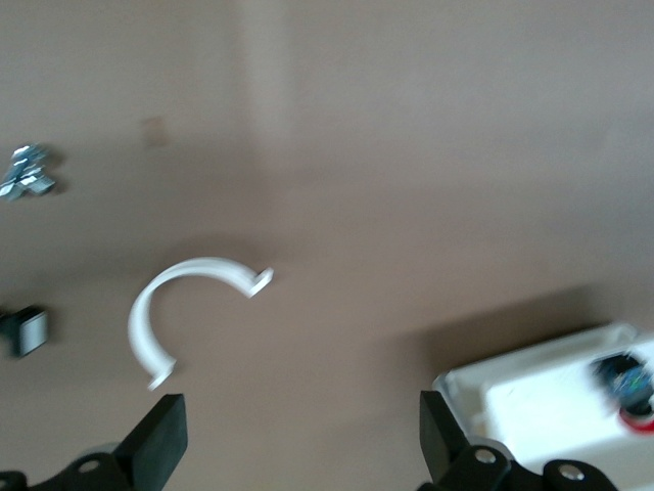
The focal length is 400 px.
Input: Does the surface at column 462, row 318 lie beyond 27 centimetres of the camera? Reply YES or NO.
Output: YES
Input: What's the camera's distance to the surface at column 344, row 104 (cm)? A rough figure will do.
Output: roughly 42 centimetres
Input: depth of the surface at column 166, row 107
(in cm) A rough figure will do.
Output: roughly 40 centimetres
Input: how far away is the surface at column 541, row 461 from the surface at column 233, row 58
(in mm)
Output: roughly 645 millimetres
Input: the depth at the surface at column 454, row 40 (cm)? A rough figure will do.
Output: roughly 41 centimetres
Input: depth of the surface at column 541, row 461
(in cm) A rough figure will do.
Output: roughly 55 centimetres
